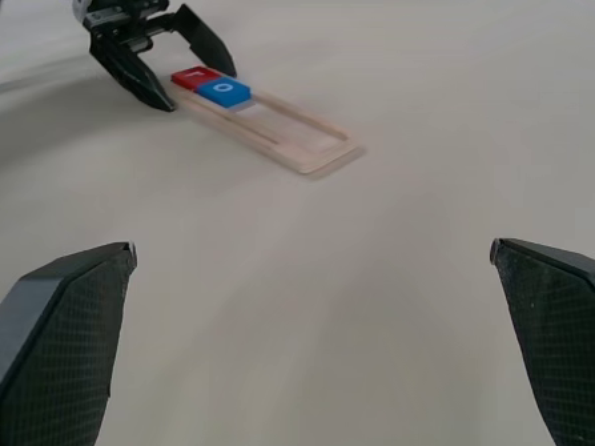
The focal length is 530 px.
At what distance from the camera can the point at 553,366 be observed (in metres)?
0.082

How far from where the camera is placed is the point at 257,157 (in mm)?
371

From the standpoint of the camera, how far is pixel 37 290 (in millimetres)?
71

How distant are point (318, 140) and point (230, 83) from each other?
0.107 m

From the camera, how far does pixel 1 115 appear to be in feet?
1.400

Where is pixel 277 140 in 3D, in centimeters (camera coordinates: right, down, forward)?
(-1.4, -5.9, 38.0)

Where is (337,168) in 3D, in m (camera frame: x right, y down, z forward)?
(0.027, -0.037, 0.361)

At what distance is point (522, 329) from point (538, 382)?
10 millimetres

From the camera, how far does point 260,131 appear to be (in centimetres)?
39.2

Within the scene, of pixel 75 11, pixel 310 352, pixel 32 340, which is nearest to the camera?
pixel 32 340

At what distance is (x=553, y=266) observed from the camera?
83mm

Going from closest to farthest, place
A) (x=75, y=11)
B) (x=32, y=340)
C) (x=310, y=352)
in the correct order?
1. (x=32, y=340)
2. (x=310, y=352)
3. (x=75, y=11)

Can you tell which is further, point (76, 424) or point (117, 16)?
point (117, 16)

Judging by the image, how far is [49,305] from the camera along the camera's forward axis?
68 mm

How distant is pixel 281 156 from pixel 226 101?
0.091m

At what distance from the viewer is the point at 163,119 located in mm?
420

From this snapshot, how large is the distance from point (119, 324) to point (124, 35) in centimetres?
37.4

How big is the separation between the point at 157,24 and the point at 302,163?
0.615ft

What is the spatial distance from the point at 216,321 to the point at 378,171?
171mm

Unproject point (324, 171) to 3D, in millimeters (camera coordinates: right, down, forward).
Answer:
(18, -35, 357)

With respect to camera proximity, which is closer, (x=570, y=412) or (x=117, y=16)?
(x=570, y=412)

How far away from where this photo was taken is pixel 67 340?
71mm
